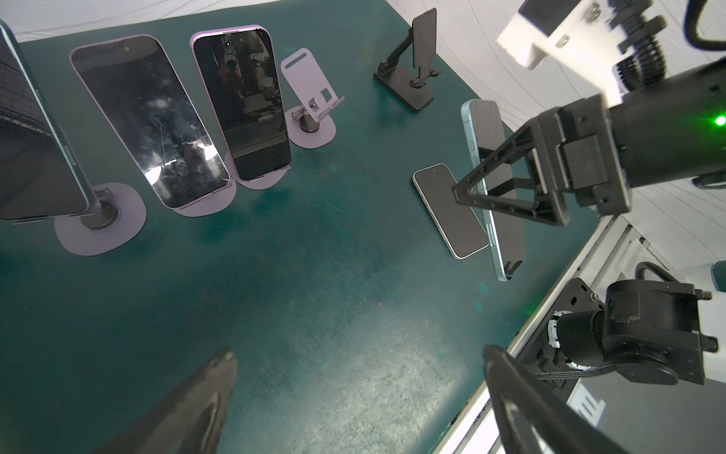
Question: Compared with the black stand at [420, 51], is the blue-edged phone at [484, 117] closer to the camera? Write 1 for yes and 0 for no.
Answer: 1

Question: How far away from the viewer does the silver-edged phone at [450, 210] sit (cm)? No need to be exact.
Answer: 41 centimeters

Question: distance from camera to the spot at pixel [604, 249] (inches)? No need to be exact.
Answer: 18 inches

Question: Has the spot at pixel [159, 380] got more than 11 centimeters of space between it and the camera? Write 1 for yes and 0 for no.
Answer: 1

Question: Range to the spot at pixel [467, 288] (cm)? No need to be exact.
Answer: 37 centimeters

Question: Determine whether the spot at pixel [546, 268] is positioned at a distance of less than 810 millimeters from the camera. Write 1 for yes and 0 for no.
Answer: 1

